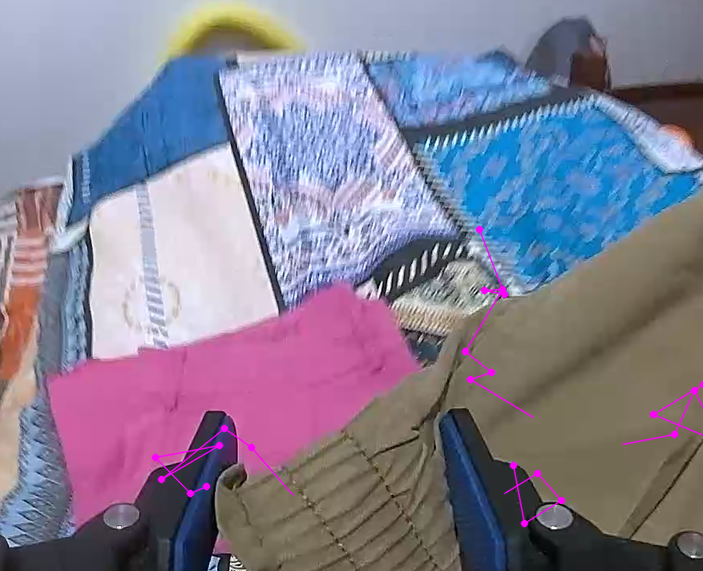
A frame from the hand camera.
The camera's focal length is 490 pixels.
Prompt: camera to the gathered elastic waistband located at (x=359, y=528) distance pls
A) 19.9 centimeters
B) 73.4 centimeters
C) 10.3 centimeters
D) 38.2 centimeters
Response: C) 10.3 centimeters

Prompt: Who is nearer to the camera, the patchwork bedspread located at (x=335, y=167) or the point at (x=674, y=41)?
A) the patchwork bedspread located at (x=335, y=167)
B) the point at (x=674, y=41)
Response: A) the patchwork bedspread located at (x=335, y=167)

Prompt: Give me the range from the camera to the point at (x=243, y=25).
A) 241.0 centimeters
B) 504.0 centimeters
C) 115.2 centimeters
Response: C) 115.2 centimeters

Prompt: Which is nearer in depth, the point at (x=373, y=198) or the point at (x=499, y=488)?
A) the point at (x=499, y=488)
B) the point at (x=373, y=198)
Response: A) the point at (x=499, y=488)

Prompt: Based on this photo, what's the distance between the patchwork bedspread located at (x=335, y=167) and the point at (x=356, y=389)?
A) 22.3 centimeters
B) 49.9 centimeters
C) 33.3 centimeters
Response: A) 22.3 centimeters

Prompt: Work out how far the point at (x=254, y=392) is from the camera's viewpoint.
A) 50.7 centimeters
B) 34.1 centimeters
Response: B) 34.1 centimeters

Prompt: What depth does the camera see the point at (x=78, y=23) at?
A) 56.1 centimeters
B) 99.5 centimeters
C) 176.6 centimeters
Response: B) 99.5 centimeters

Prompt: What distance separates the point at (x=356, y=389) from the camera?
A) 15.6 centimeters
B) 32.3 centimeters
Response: B) 32.3 centimeters

